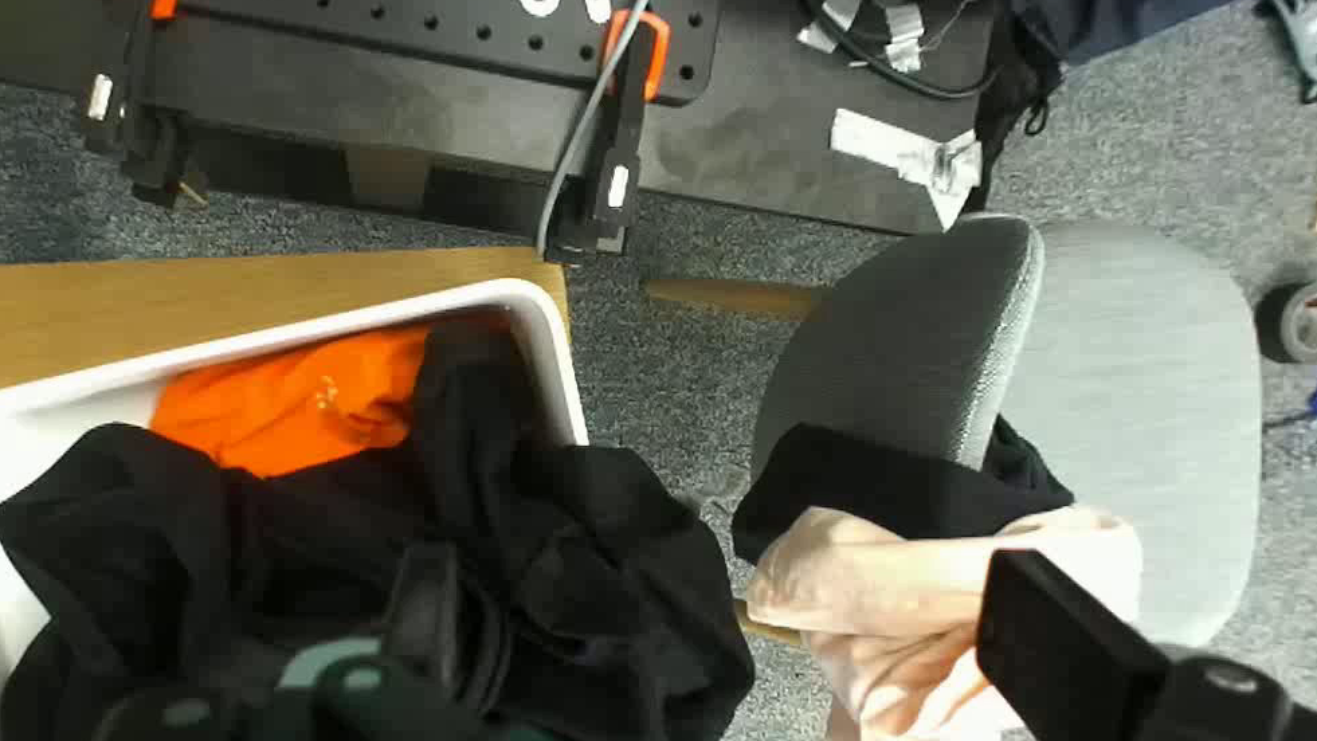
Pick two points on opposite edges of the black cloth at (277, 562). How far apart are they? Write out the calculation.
Physical size ≈ 37.8 cm
Edges: (23, 576), (714, 539)
Size in pixels = sqrt((714 - 23)^2 + (576 - 539)^2) = 692 px
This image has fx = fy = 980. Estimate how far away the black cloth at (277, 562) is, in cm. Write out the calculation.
Depth = focal length * physical size / size in pixels = 980 * 37.8 / 692 = 53.5 cm
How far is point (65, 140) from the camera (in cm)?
121.1
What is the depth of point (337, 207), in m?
1.254
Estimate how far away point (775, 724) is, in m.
1.434
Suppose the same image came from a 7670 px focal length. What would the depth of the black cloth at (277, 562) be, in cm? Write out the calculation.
Depth = focal length * physical size / size in pixels = 7670 * 37.8 / 692 = 419.0 cm
